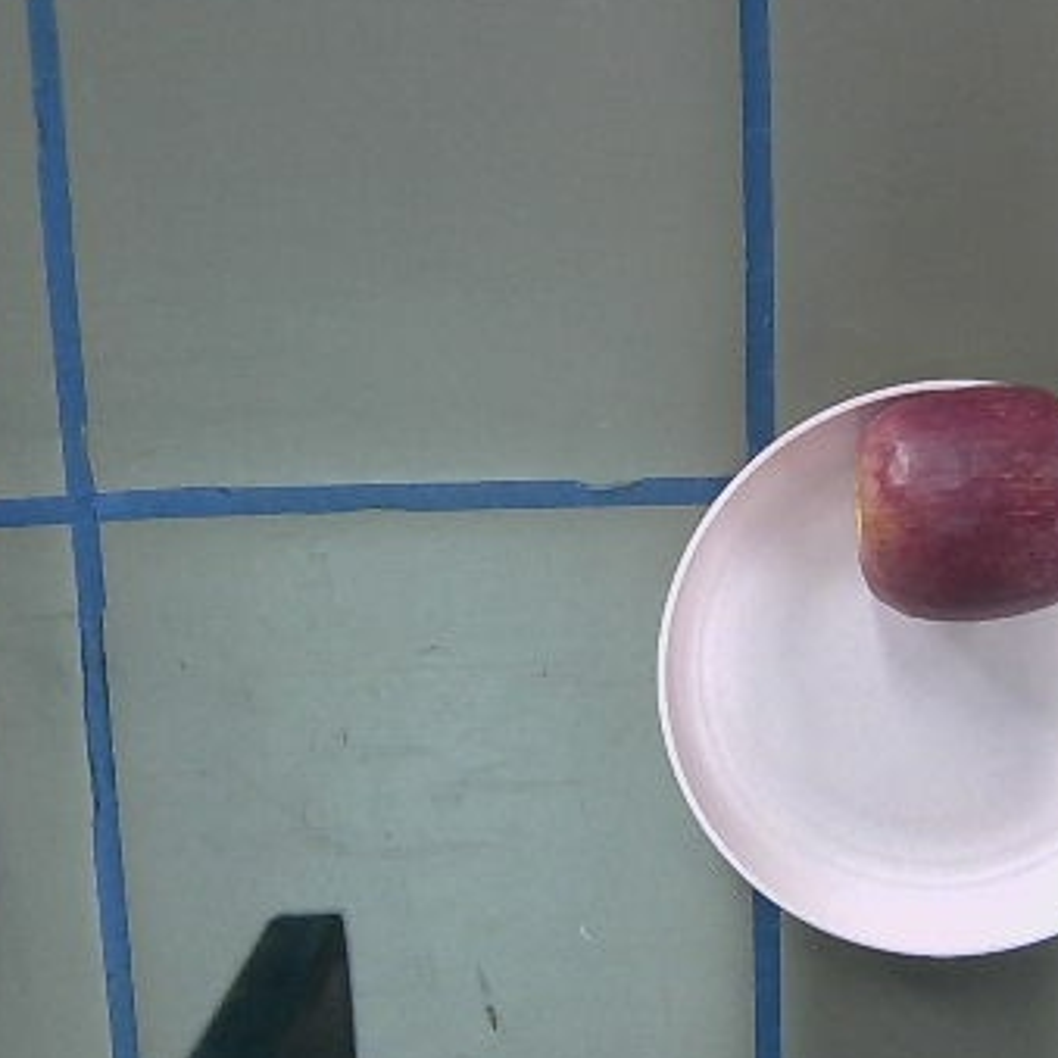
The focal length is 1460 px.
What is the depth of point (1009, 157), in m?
0.493
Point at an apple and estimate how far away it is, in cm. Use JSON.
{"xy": [972, 475], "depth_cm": 43.5}
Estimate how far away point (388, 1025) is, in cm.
54.2
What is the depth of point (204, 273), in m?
0.502
